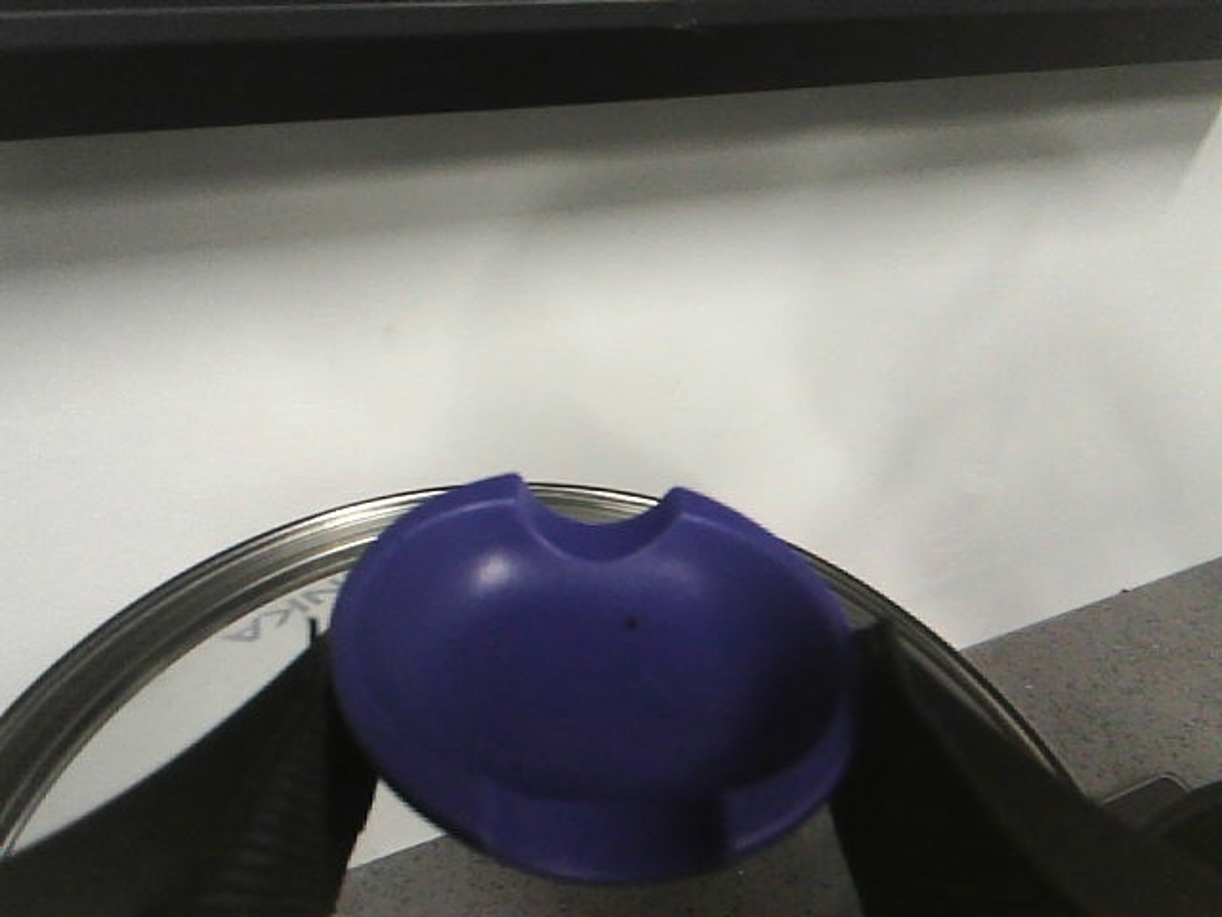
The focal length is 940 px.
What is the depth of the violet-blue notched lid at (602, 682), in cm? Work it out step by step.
True size ≈ 5.6 cm
Edge pixels: (332, 661), (850, 702)
Size in the image = √((850 − 332)² + (702 − 661)²) = 520 px
Distance from the camera = focal length × true size / size in the image = 940 × 5.6 / 520 = 10.1 cm
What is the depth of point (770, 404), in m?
0.368
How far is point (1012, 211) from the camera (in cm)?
37.9
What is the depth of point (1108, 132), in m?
0.382
